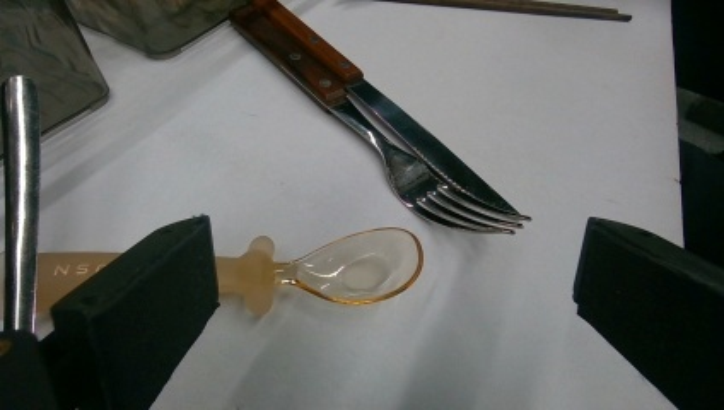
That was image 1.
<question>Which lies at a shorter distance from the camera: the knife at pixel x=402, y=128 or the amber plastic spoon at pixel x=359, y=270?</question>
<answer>The amber plastic spoon, by the look of it.</answer>
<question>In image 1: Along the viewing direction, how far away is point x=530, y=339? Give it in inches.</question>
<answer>That's 5.1 inches.</answer>
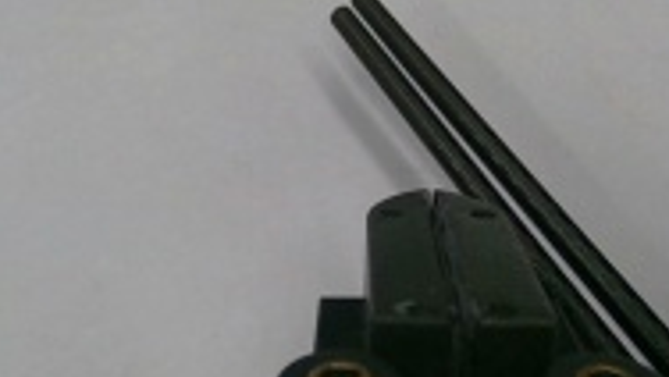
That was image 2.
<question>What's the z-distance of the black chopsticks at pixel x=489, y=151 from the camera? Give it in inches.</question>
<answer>5.5 inches.</answer>
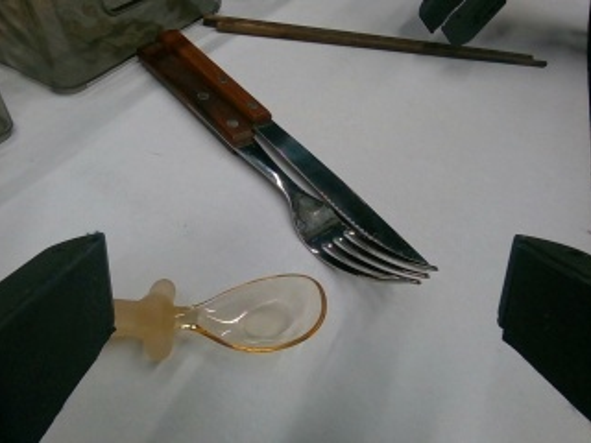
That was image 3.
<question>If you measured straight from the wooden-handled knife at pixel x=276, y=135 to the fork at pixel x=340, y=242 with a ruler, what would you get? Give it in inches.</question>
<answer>Somewhere around 2.7 inches.</answer>
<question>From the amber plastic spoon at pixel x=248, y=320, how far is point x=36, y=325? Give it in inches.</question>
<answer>3.5 inches</answer>
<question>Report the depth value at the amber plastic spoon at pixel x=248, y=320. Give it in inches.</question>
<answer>5.6 inches.</answer>
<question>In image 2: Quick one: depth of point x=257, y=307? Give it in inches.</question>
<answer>Approximately 5.2 inches.</answer>
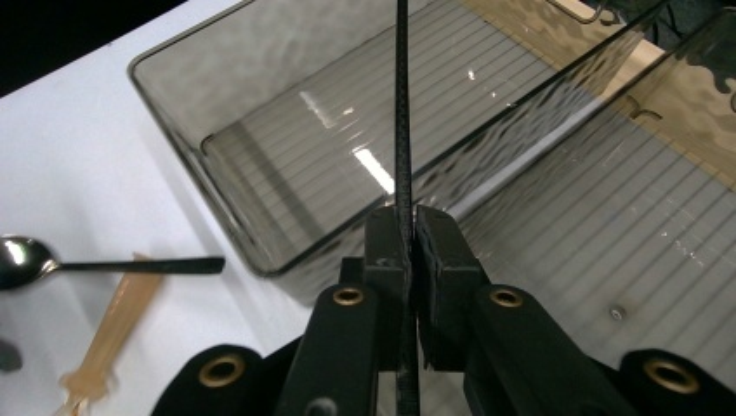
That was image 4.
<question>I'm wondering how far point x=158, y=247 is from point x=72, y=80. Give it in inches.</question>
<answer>Just about 7.5 inches.</answer>
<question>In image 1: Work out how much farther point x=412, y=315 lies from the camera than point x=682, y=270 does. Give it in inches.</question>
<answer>About 2.8 inches.</answer>
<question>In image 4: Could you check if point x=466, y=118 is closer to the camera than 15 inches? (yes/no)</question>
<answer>yes</answer>
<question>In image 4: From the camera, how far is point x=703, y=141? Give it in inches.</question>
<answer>Looks like 9.0 inches.</answer>
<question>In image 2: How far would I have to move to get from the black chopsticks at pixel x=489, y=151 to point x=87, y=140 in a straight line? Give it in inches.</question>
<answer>3.1 inches or so.</answer>
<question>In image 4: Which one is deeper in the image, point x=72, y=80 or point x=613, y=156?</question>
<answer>Looks like point x=72, y=80.</answer>
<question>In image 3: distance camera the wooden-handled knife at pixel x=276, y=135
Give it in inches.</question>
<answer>8.0 inches from the camera.</answer>
